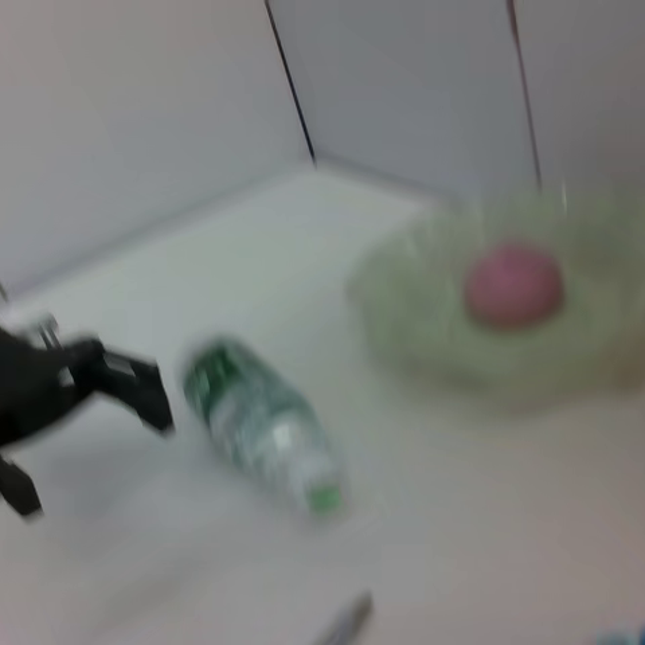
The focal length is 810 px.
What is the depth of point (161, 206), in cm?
93.3
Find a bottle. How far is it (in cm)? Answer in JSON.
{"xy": [260, 422], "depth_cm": 47.0}
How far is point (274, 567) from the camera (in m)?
0.434
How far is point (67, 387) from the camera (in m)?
0.441
